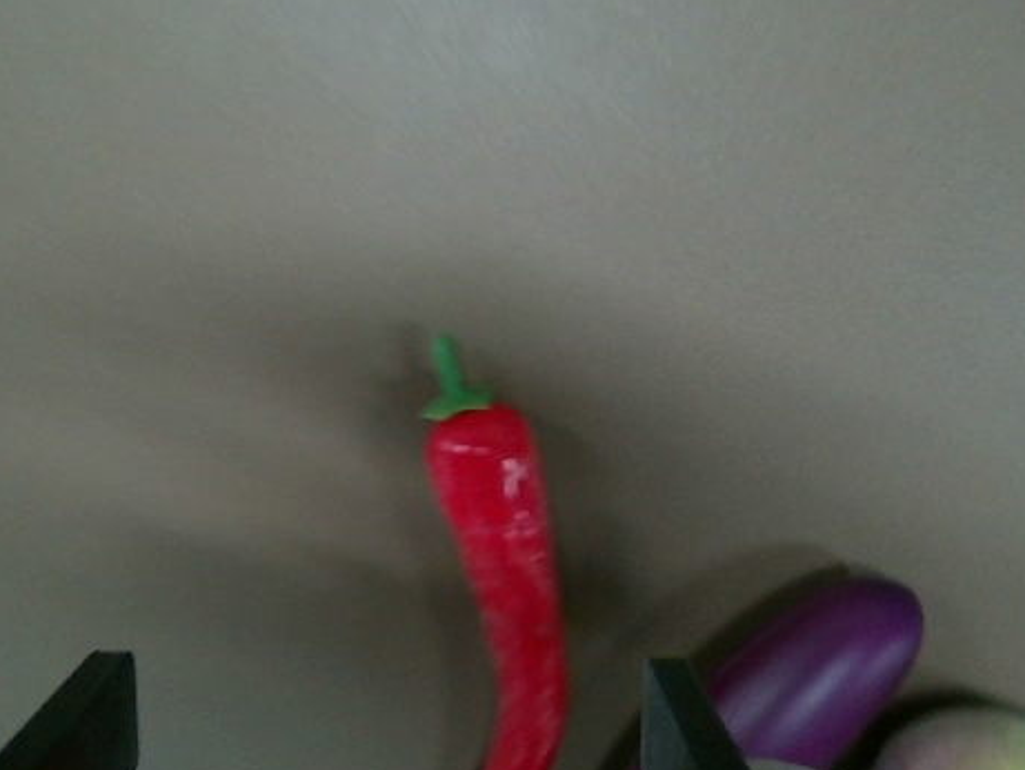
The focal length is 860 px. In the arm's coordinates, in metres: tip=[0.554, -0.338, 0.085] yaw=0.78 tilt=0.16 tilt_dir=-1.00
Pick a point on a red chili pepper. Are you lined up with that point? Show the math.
Red chili pepper: pixel (481, 455)
Going straight down, the gripper lands at: (423, 479)
Offset right in the image ≈ 0.018 m
Offset up in the image ≈ 0.016 m
Image right, in the arm's axes = (cos(yaw), sin(yaw)) = (cos(0.78), sin(0.78)) = (0.711, 0.703)
Image up, in the arm's axes = (-sin(yaw), cos(yaw)) = (-0.703, 0.711)
Move = offset right × image right + offset up × image up = 0.018 × (0.711, 0.703) + 0.016 × (-0.703, 0.711) = (0.002, 0.024) m
New position = tip + move = (0.554, -0.338) + (0.002, 0.024) = (0.556, -0.314) m
Length of the move = √(0.002² + 0.024²) = 0.024 m
Lined up (within 0.02 m)? 0.024 ≥ 0.02, so no
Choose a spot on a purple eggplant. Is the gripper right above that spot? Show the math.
Purple eggplant: pixel (819, 673)
Going straight down, the gripper lands at: (423, 479)
Offset right in the image ≈ 0.108 m
Offset up in the image ≈ -0.043 m
Image right, in the arm's axes = (cos(yaw), sin(yaw)) = (cos(0.78), sin(0.78)) = (0.711, 0.703)
Image up, in the arm's axes = (-sin(yaw), cos(yaw)) = (-0.703, 0.711)
Move = offset right × image right + offset up × image up = 0.108 × (0.711, 0.703) + (-0.043) × (-0.703, 0.711) = (0.107, 0.045) m
New position = tip + move = (0.554, -0.338) + (0.107, 0.045) = (0.661, -0.293) m
Length of the move = √(0.107² + 0.045²) = 0.116 m
Lined up (within 0.02 m)? 0.116 ≥ 0.02, so no
